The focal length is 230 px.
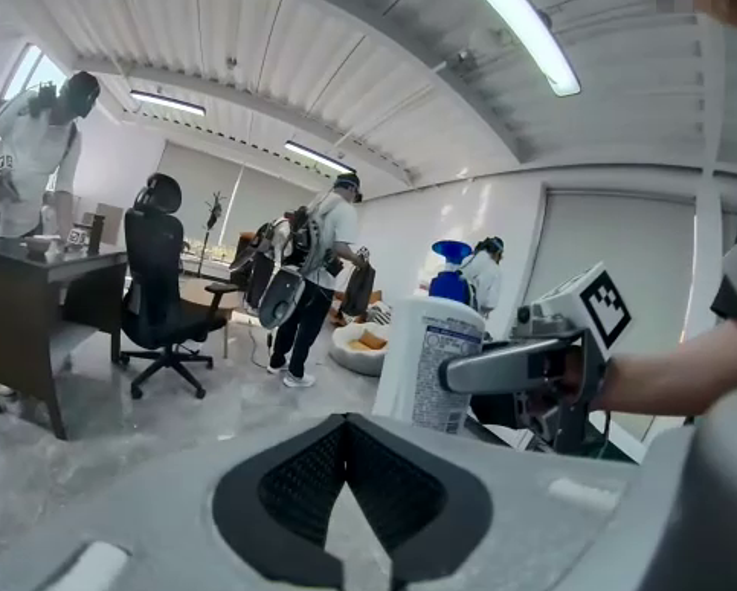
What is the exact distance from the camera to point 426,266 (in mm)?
3312

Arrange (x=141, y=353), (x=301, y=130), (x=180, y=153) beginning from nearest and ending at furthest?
(x=141, y=353), (x=301, y=130), (x=180, y=153)

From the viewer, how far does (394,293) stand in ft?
12.404

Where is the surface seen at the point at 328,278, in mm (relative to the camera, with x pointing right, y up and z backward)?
(-284, 122, -1630)

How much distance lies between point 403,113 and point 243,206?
3.630 meters

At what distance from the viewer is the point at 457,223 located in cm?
299.1

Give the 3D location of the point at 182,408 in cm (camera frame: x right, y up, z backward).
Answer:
(-103.3, -63.5, -97.1)

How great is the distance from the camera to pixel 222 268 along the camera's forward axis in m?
4.031

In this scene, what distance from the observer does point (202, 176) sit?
3678 millimetres

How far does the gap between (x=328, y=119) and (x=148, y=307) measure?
3.088m

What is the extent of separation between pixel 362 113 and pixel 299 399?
10.374 ft

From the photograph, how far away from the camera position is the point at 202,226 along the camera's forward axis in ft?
12.754

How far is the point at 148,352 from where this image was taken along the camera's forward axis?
1.075 m

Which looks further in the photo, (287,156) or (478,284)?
(287,156)

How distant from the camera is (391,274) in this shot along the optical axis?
393.2 centimetres

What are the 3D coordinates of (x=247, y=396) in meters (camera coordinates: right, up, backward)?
(-0.802, -0.680, -1.344)

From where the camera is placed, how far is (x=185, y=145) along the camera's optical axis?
3.389 m

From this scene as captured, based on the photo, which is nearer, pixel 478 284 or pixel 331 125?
pixel 478 284

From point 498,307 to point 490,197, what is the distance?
1.382 m

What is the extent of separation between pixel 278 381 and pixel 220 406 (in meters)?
0.577

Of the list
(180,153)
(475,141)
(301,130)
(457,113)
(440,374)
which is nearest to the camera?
(440,374)

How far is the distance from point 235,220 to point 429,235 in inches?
150.62

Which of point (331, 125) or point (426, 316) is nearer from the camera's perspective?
point (426, 316)
